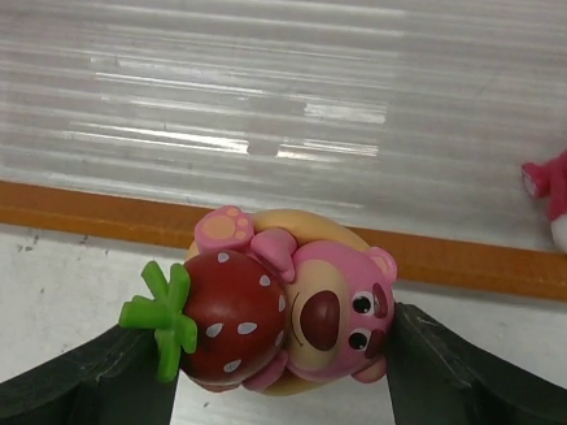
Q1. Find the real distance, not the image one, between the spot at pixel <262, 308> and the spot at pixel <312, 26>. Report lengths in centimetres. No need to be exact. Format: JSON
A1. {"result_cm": 16}

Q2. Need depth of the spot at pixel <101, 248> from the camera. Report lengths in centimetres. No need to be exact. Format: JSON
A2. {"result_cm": 22}

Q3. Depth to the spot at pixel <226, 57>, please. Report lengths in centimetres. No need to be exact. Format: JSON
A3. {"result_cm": 24}

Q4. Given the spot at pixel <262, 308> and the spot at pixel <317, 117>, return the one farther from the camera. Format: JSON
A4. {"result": "spot at pixel <317, 117>"}

